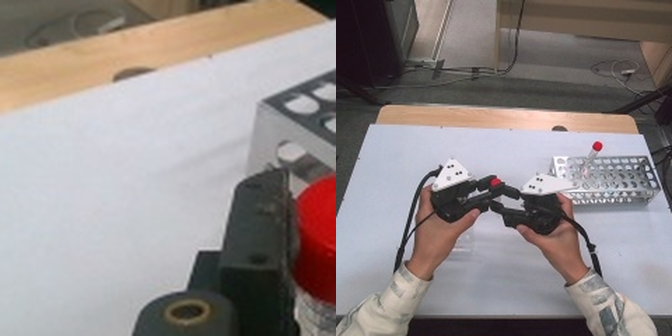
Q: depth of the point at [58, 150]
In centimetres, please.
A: Close to 38.8 cm.
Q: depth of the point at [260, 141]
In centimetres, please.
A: Close to 31.9 cm.
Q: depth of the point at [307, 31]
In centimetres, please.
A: Close to 55.9 cm.
